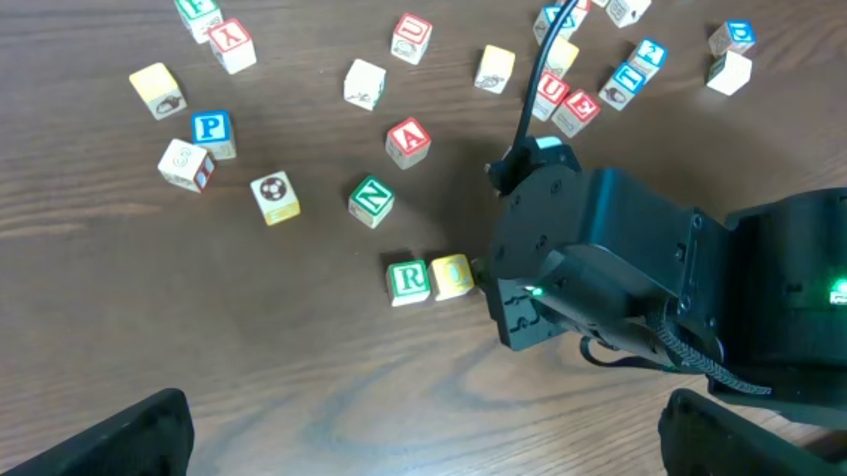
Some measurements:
Depth of the brown wooden table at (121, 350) from the viewer? Reply in plain English. 0.368 m.
Depth of the pale yellow-faced wooden cube from the viewer? Reply in plain English. 0.401 m.
the pale yellow-faced wooden cube broader than 0.053 m
Yes or no? no
